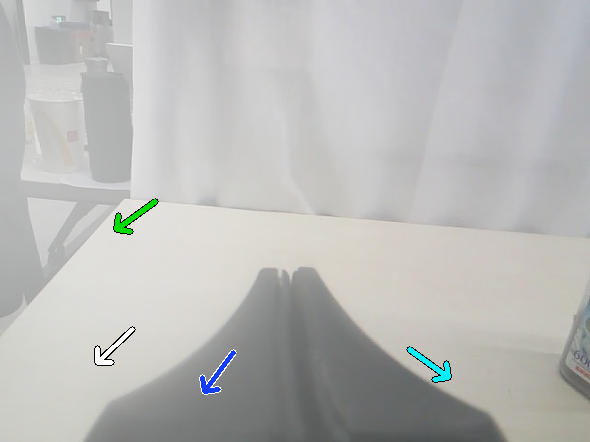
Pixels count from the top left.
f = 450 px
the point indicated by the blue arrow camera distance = 60 millimeters
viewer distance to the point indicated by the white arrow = 392 millimeters
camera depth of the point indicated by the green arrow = 616 millimeters
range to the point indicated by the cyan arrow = 411 millimeters
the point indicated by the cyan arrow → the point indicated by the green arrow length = 446 millimeters
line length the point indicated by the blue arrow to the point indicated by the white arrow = 384 millimeters
